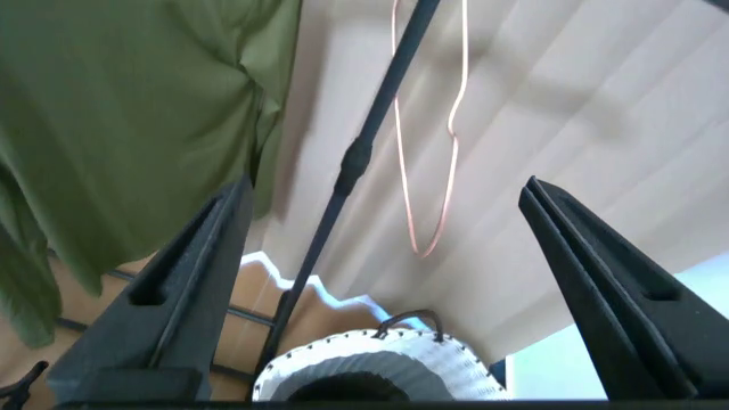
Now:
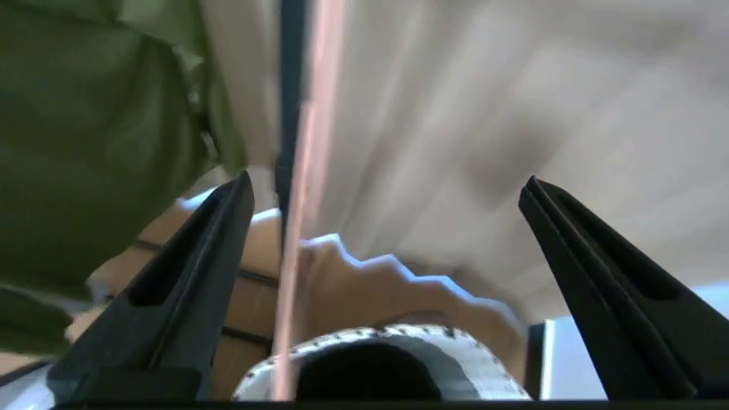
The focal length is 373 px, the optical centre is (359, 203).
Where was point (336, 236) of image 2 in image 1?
[318, 277]
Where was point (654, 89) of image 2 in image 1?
[572, 132]
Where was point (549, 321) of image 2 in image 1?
[510, 356]
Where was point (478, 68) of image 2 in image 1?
[461, 112]
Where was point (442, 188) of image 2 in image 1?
[422, 219]
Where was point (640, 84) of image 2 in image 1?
[564, 128]
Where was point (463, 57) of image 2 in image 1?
[451, 103]
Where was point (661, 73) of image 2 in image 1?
[575, 120]
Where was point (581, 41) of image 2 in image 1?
[527, 95]
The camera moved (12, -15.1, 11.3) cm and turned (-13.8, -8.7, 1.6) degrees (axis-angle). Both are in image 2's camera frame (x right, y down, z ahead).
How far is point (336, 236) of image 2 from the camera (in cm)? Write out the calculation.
Match in image 1: (318, 277)
Lens distortion: small
With the camera's turn undone = (318, 277) rotated by (13.8, 8.7, -1.6) degrees = (376, 186)
Disparity in y = 186 − 236 = -50 px
Pixels from centre = 186 − 203 = -17 px
Depth = (focal length × move down − pixels from centre × move ahead) / disparity = (373 × (-15.1) − (-17) × 11.3) / (-50) = (-5632.3 − (-192.1)) / (-50) = -5440.2 / (-50) = 108.8 cm
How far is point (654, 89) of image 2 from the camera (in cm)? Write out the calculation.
Match in image 1: (572, 132)
Lens distortion: small
With the camera's turn undone = (572, 132) rotated by (13.8, 8.7, -1.6) degrees = (675, 9)
Disparity in y = 9 − 89 = -80 px
Pixels from centre = 9 − 203 = -194 px
Depth = (focal length × move down − pixels from centre × move ahead) / disparity = (373 × (-15.1) − (-194) × 11.3) / (-80) = (-5632.3 − (-2192.2)) / (-80) = -3440.1 / (-80) = 43.0 cm
